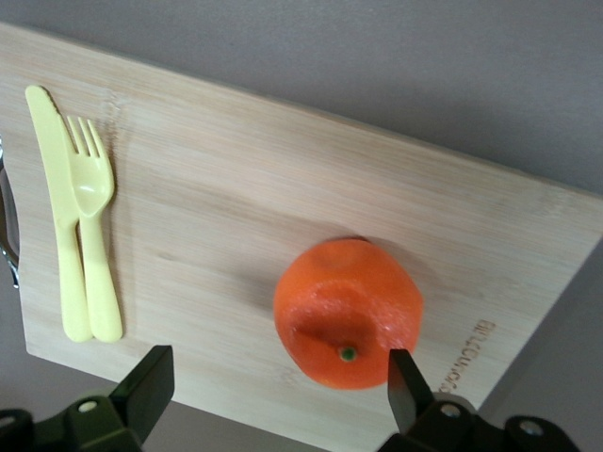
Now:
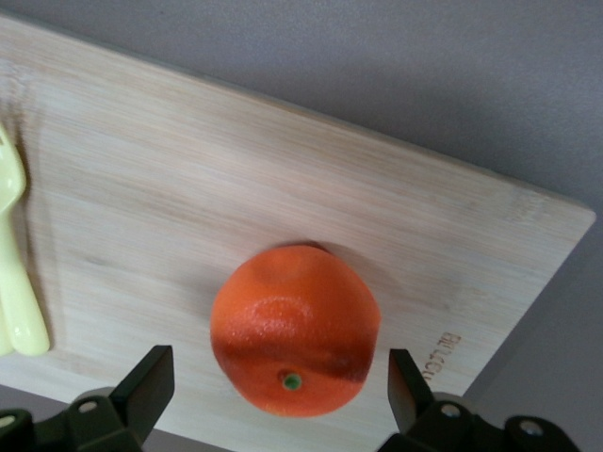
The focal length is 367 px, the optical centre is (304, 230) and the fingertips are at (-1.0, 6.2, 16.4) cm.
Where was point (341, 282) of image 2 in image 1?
[389, 269]
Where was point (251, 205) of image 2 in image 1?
[305, 205]
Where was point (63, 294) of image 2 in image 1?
[137, 286]
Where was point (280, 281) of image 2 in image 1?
[336, 266]
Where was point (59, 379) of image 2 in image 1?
[127, 364]
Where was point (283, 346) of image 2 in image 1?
[342, 322]
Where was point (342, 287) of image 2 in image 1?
[390, 273]
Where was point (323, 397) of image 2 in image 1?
[375, 370]
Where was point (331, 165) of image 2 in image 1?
[376, 168]
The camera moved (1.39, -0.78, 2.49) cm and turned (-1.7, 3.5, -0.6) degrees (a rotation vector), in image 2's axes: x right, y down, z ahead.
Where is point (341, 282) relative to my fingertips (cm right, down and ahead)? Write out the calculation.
In image 1: (389, 269)
Lens distortion: small
With the camera's turn undone = (389, 269) rotated by (1.7, -3.5, 0.6) degrees = (365, 258)
Parallax in x = 365 - 341 = 24 px
Pixels from centre = 365 - 304 = 61 px
Depth = (focal length * move right - pixels from centre * move ahead) / parallax = (367 * 1.39 - 61 * 2.49) / 24 = (510.13 - 151.89) / 24 = 358.24 / 24 = 14.9 cm
Right of the camera = (x - centre x) * depth / focal length = (341 - 304) * 14.9 / 367 = 1.5 cm
Down from the camera = (y - centre y) * depth / focal length = (282 - 230) * 14.9 / 367 = 2.1 cm
Offset = (right, down, depth) - fingertips = (1.5, 2.1, 14.9) - (-1.0, 6.2, 16.4) = (2.5, -4.1, -1.5) cm
Is that point where the fingertips would close? no
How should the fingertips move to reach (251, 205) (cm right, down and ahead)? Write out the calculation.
In image 1: (305, 205)
Lens distortion: small
With the camera's turn undone = (305, 205) rotated by (1.7, -3.5, 0.6) degrees = (283, 194)
Parallax in x = 283 - 251 = 32 px
Pixels from centre = 283 - 304 = -21 px
Depth = (focal length * move right - pixels from centre * move ahead) / parallax = (367 * 1.39 - (-21) * 2.49) / 32 = (510.13 - (-52.29)) / 32 = 562.42 / 32 = 17.6 cm
Right of the camera = (x - centre x) * depth / focal length = (251 - 304) * 17.6 / 367 = -2.5 cm
Down from the camera = (y - centre y) * depth / focal length = (205 - 230) * 17.6 / 367 = -1.2 cm
Offset = (right, down, depth) - fingertips = (-2.5, -1.2, 17.6) - (-1.0, 6.2, 16.4) = (-1.5, -7.4, 1.2) cm
Is that point where the fingertips would close? no
